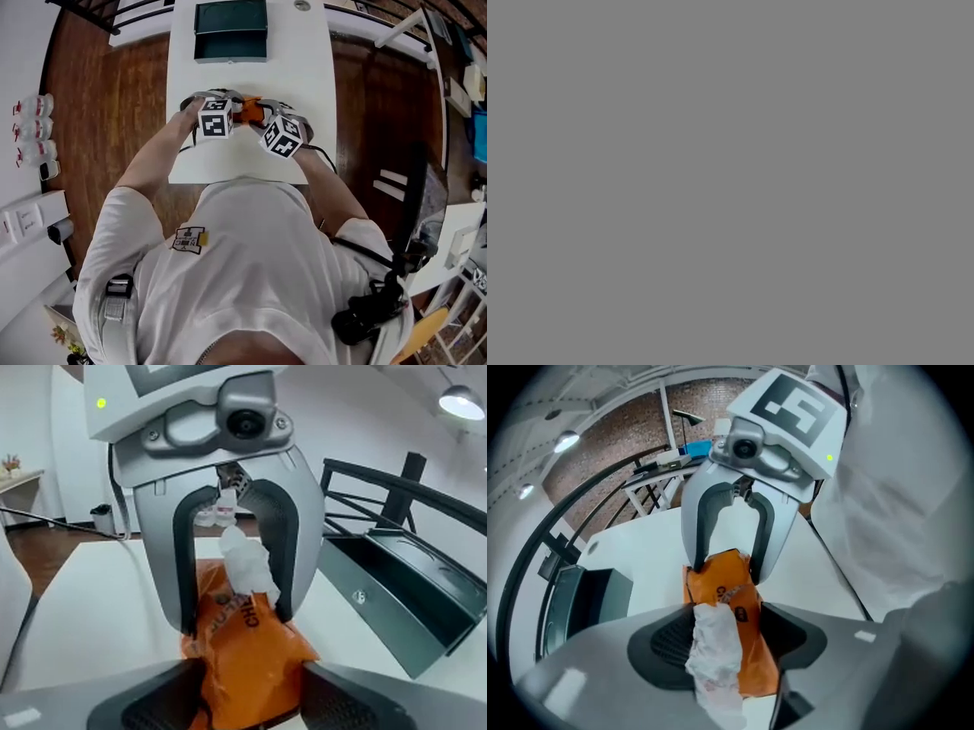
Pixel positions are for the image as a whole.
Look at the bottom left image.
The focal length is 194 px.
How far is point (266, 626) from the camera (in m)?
0.107
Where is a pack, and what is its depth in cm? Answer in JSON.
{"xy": [245, 673], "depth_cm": 9.4}
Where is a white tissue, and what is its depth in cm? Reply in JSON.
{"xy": [245, 562], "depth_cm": 12.1}
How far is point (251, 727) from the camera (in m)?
0.079
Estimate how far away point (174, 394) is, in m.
0.068
